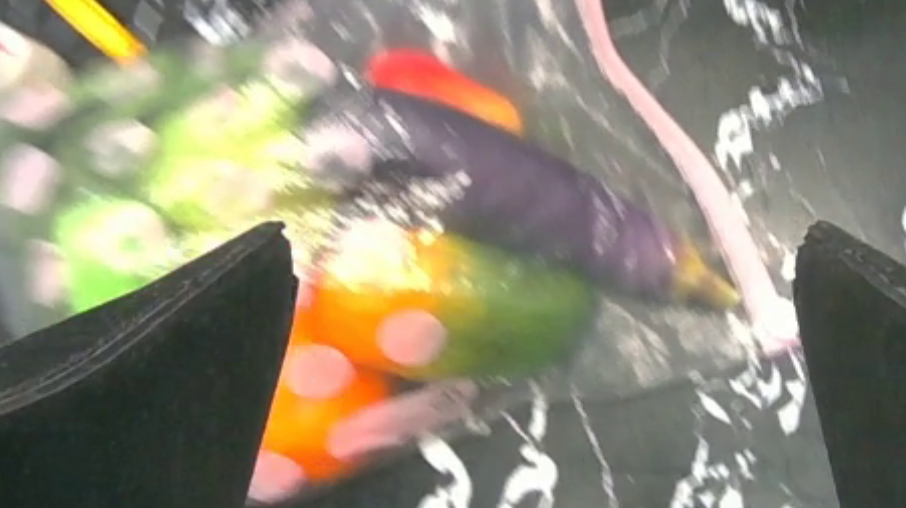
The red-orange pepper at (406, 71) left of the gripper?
Yes.
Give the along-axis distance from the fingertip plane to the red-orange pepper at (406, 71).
About 194 millimeters along the axis.
